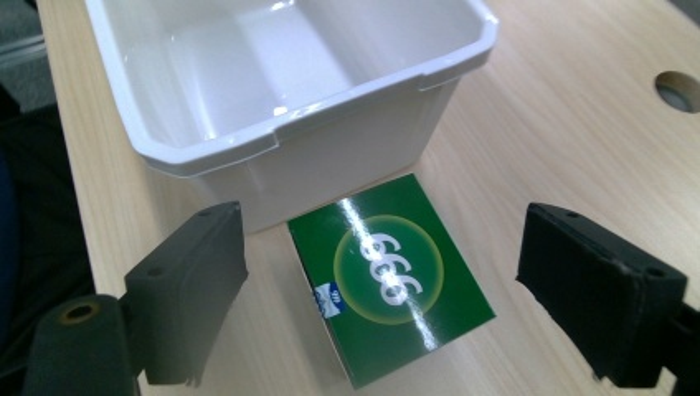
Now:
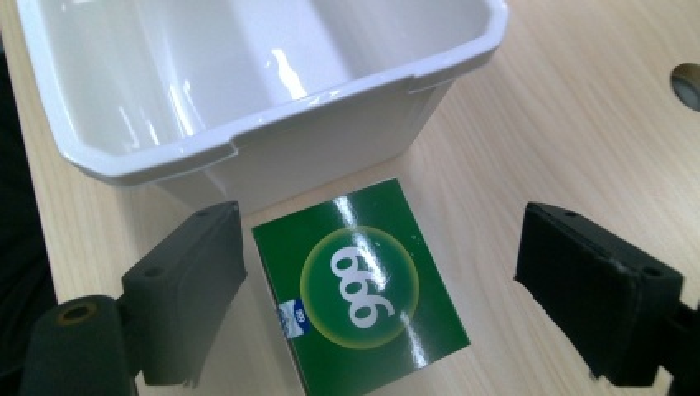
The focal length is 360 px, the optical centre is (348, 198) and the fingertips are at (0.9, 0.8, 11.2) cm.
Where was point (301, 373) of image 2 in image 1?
[340, 348]
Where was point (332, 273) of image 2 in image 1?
[362, 257]
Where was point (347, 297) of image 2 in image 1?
[377, 278]
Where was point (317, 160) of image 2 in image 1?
[341, 164]
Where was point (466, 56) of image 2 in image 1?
[466, 57]
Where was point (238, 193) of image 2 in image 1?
[271, 196]
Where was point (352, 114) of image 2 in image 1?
[372, 114]
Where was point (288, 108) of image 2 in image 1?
[320, 104]
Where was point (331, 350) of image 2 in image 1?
[366, 326]
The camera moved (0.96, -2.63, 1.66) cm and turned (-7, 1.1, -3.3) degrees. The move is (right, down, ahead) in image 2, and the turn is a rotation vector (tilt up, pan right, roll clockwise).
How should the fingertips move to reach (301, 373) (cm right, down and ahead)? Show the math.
Same point in image 1: (340, 348)
Lens distortion: small
With the camera's turn undone = (340, 348) rotated by (7, -1.1, 3.3) degrees = (327, 298)
Parallax in y = 298 - 373 = -75 px
Pixels from centre = 298 - 198 = 100 px
Depth = (focal length · move down - pixels from centre · move ahead) / parallax = (360 · (-2.63) - 100 · 1.66) / (-75) = (-946.8 - 166) / (-75) = -1112.8 / (-75) = 14.8 cm
Right of the camera = (x - centre x) · depth / focal length = (301 - 348) · 14.8 / 360 = -1.9 cm
Down from the camera = (y - centre y) · depth / focal length = (373 - 198) · 14.8 / 360 = 7.2 cm
Offset = (right, down, depth) - fingertips = (-1.9, 7.2, 14.8) - (0.9, 0.8, 11.2) = (-2.8, 6.4, 3.6) cm
Between the fingers? no
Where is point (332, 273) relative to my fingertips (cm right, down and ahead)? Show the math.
Same point in image 1: (362, 257)
Lens distortion: small
With the camera's turn undone = (362, 257) rotated by (7, -1.1, 3.3) degrees = (353, 213)
Parallax in y = 213 - 273 = -60 px
Pixels from centre = 213 - 198 = 15 px
Depth = (focal length · move down - pixels from centre · move ahead) / parallax = (360 · (-2.63) - 15 · 1.66) / (-60) = (-946.8 - 24.9) / (-60) = -971.7 / (-60) = 16.2 cm
Right of the camera = (x - centre x) · depth / focal length = (332 - 348) · 16.2 / 360 = -0.7 cm
Down from the camera = (y - centre y) · depth / focal length = (273 - 198) · 16.2 / 360 = 3.4 cm
Offset = (right, down, depth) - fingertips = (-0.7, 3.4, 16.2) - (0.9, 0.8, 11.2) = (-1.6, 2.6, 5.0) cm
Between the fingers? no
